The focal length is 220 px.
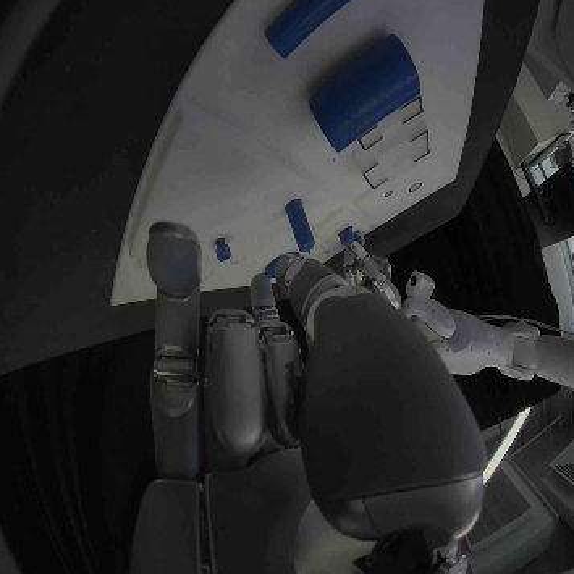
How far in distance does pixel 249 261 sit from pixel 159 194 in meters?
0.177

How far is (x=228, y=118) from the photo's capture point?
109 millimetres

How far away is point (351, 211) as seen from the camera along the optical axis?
0.278 metres

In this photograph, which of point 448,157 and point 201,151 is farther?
point 448,157

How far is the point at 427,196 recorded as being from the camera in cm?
33.9

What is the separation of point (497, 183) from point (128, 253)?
168.7 centimetres

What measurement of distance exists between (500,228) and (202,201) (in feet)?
5.348

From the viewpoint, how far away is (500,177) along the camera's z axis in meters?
0.888

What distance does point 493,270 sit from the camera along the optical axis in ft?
3.370

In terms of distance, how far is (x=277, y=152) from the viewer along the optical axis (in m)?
0.146

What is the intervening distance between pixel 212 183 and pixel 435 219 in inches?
24.30

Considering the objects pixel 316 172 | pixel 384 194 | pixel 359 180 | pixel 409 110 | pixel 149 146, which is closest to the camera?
pixel 149 146

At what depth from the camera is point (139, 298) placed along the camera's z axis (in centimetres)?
23.6

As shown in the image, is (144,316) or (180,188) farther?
(144,316)

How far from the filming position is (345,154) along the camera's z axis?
0.176m

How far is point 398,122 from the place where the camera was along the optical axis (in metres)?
0.138

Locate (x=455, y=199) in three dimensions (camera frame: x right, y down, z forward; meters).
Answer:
(0.405, -0.188, 0.426)

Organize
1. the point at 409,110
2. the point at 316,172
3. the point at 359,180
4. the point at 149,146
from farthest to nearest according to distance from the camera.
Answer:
1. the point at 359,180
2. the point at 316,172
3. the point at 409,110
4. the point at 149,146

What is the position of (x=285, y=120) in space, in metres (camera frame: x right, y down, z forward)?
(-0.003, -0.085, 0.126)

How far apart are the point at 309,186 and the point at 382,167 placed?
0.068 meters

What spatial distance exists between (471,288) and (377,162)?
1.545 metres

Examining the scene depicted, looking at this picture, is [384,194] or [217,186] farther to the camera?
[384,194]

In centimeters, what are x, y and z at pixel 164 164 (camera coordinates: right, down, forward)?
(-6.6, -5.3, 10.2)
